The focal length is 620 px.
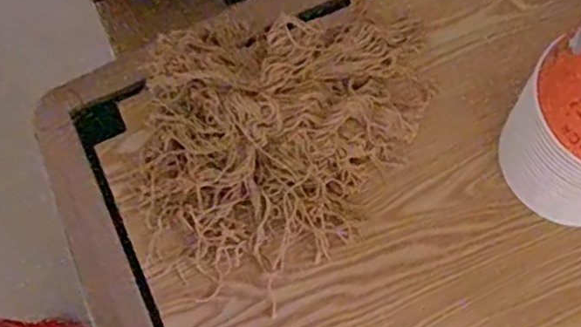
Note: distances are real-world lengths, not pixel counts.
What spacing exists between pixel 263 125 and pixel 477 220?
0.26 metres

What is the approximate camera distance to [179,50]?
2.377 ft

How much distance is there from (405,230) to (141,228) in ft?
0.94

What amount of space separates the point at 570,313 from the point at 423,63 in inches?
12.78

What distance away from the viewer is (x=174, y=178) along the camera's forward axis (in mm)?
691

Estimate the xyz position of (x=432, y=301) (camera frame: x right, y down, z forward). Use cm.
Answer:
(14.9, 14.5, 64.6)

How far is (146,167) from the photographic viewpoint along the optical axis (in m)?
0.71

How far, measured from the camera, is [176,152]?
2.283 feet

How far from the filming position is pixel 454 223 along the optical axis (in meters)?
0.68

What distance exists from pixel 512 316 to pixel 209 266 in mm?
322

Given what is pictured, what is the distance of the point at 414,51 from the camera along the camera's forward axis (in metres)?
0.74

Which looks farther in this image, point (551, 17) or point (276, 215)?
point (551, 17)

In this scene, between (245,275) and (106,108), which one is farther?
(106,108)

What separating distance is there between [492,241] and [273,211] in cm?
24.0

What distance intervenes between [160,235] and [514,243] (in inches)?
15.06

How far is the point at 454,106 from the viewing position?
2.361 feet

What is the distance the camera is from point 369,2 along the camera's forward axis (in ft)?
2.53

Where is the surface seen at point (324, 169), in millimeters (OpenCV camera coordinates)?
(38, 7, 676)

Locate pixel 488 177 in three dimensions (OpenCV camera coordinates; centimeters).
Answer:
(22.1, 1.6, 68.5)

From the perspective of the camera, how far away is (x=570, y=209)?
648mm
